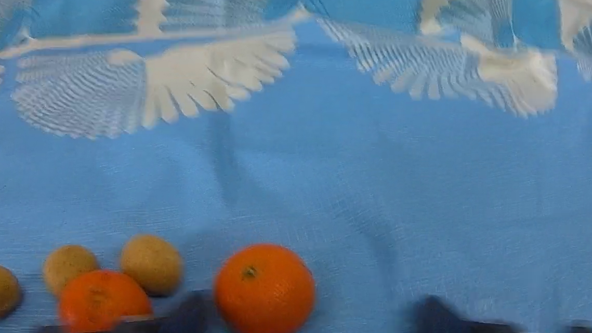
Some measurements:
[request] Any idea how wide the small orange fruit at (263,287) is? A rough figure will do.
[reply] 3 centimetres
[request] Estimate, in the real 3D scene, the distance from the small orange fruit at (263,287) to the yellow ball at (151,259). A rough figure will do.
[reply] 5 centimetres
